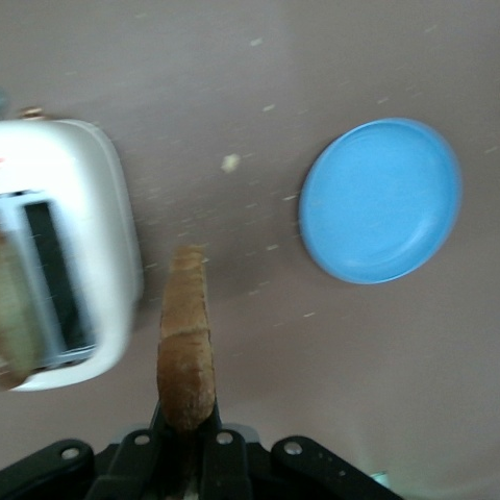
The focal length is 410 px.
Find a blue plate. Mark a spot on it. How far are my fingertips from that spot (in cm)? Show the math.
Where the fingertips would meet: pixel (189, 407), depth ≈ 16.4 cm
Blue plate: pixel (381, 198), depth ≈ 50.2 cm
Forward = object depth - fingertip depth = 50.2 - 16.4 = 33.8 cm
Right of the fingertips ≈ 21.8 cm
Down from the fingertips ≈ -13.2 cm
Total distance = √(forward² + right² + down²) = √(33.8² + 21.8² + (-13.2)²) = 42.3 cm
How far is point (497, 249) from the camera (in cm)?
55.0
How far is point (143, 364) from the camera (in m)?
0.529
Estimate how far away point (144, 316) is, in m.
0.510
